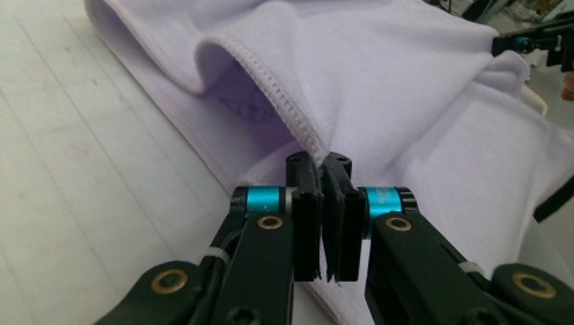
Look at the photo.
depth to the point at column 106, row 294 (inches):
3.6
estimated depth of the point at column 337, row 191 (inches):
3.2
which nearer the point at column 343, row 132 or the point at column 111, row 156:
point at column 111, row 156
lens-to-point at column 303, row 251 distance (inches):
3.1
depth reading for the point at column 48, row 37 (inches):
5.6
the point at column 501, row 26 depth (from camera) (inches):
118.3
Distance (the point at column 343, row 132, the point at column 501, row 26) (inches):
151.3
